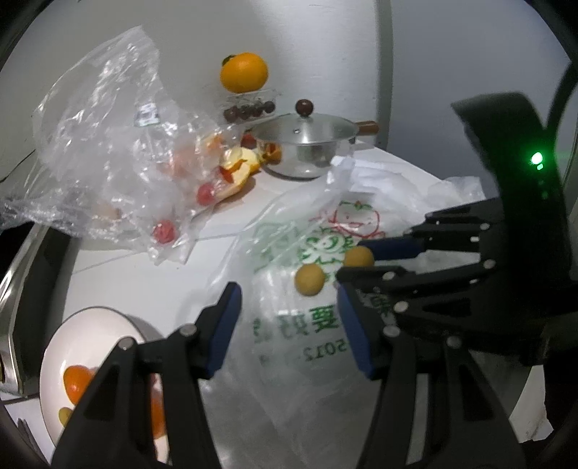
**How much more distant from the viewpoint is the surface at (457, 142) than the surface at (362, 291)? Reply in plain English.**
The surface at (457, 142) is farther by 8.6 inches.

**When you look at this photo, can you tell me which of the two, the surface at (284, 57) or the surface at (423, 301), is positioned farther away from the camera that took it? Reply in plain English.**
The surface at (284, 57) is more distant.

**Seen from the camera, which is farther off, the surface at (339, 182) or the surface at (279, 175)? Reply in plain English.**
The surface at (279, 175) sits farther back.

**What distance is the surface at (144, 178) from the camera at? Reply in plain English.**
I'd say 7.9 inches.

**need distance the surface at (284, 57) to the surface at (423, 301)
Reply in plain English.**
Close to 24.3 inches.

**How far is the surface at (362, 291) from the surface at (279, 175)? Reply in plain English.**
I get 9.7 inches.

